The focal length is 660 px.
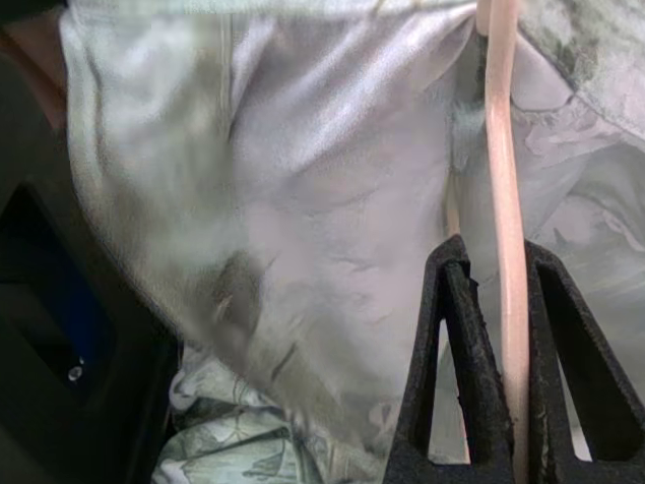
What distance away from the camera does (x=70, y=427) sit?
385 mm

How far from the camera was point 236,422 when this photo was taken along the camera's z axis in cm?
37.5

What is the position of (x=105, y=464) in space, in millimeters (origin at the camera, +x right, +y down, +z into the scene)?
(-131, 136, 418)

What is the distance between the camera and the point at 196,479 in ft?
1.200

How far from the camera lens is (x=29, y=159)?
354 mm

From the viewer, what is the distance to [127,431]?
446 mm

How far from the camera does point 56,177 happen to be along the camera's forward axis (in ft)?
1.237

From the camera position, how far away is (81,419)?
398 mm

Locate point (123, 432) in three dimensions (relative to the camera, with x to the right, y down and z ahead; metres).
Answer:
(-0.127, 0.124, 0.443)

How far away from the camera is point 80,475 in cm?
39.0

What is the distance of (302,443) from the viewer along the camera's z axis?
0.346 m
